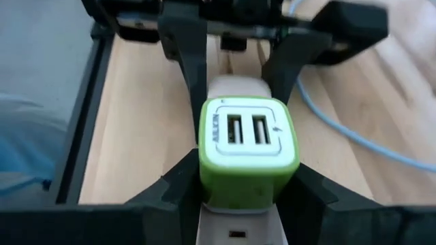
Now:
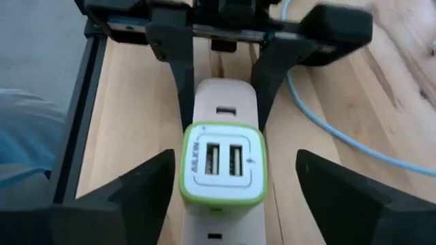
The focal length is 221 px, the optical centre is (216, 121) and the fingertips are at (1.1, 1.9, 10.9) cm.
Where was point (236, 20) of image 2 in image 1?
[250, 13]
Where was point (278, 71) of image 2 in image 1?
[293, 67]
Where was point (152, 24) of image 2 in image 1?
[164, 18]
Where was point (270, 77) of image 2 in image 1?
[285, 73]
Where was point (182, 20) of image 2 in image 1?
[195, 13]
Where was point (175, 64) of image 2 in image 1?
[187, 60]
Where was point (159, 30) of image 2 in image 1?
[172, 24]
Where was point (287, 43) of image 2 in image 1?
[303, 38]
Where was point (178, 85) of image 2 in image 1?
[189, 82]
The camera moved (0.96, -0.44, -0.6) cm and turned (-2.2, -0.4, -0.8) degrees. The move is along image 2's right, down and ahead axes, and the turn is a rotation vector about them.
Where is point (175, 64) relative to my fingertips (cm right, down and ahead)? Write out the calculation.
Same point in image 1: (187, 60)
Lens distortion: small
Without the rotation = (187, 60) rotated by (2.2, 0.4, 0.8) degrees = (189, 50)
Disparity in x = 189 - 175 = 14 px
Pixels from centre = 189 - 216 = -27 px
Depth = (focal length * move right - pixels from centre * move ahead) / disparity = (221 * 0.96 - (-27) * (-0.6)) / 14 = (212.16 - 16.2) / 14 = 195.96 / 14 = 14.0 cm
Right of the camera = (x - centre x) * depth / focal length = (175 - 216) * 14.0 / 221 = -2.6 cm
Down from the camera = (y - centre y) * depth / focal length = (64 - 121) * 14.0 / 221 = -3.6 cm
From the fingertips = (right, down, depth) - fingertips = (-2.6, -3.6, 14.0) - (1.1, 1.9, 10.9) = (-3.7, -5.5, 3.1) cm
Would the fingertips close on that exact spot? no
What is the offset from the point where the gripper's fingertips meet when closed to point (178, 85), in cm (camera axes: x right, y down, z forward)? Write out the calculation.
Same point in image 1: (189, 82)
Lens distortion: small
Without the rotation = (189, 82) rotated by (2.2, 0.4, 0.8) degrees = (191, 73)
Disparity in x = 191 - 178 = 13 px
Pixels from centre = 191 - 216 = -25 px
Depth = (focal length * move right - pixels from centre * move ahead) / disparity = (221 * 0.96 - (-25) * (-0.6)) / 13 = (212.16 - 15) / 13 = 197.16 / 13 = 15.2 cm
Right of the camera = (x - centre x) * depth / focal length = (178 - 216) * 15.2 / 221 = -2.6 cm
Down from the camera = (y - centre y) * depth / focal length = (85 - 121) * 15.2 / 221 = -2.5 cm
From the fingertips = (right, down, depth) - fingertips = (-2.6, -2.5, 15.2) - (1.1, 1.9, 10.9) = (-3.7, -4.4, 4.3) cm
Would the fingertips close on that exact spot? no
